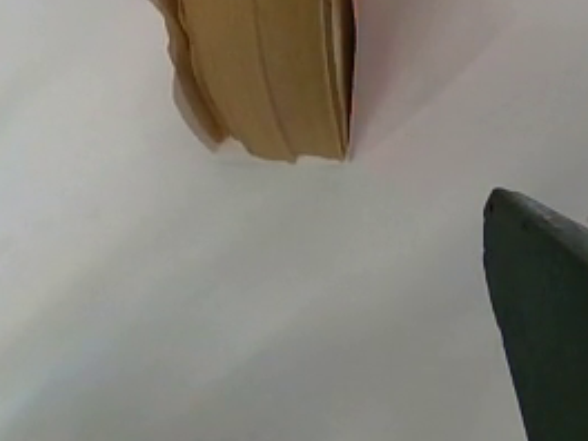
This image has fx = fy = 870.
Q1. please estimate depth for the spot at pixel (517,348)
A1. 13.7 cm.

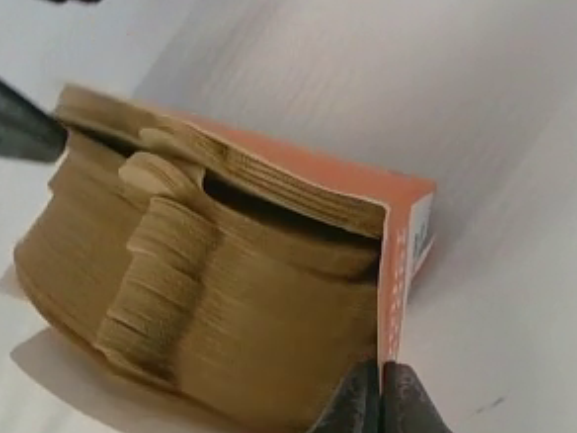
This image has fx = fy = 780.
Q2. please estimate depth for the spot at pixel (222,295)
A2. 17.5 cm.

